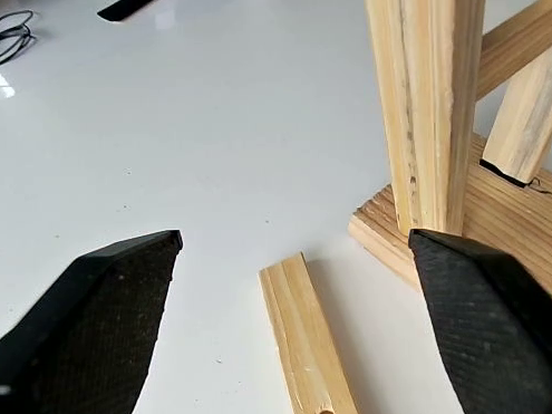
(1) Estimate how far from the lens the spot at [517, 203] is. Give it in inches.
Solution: 9.5
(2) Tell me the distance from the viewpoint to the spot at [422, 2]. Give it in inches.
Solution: 4.5
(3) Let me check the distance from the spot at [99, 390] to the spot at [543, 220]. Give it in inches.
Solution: 11.0
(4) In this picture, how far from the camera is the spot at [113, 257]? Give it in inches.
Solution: 2.8
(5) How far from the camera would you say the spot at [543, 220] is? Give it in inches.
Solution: 9.1
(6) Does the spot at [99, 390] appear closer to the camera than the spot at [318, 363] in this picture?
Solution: Yep
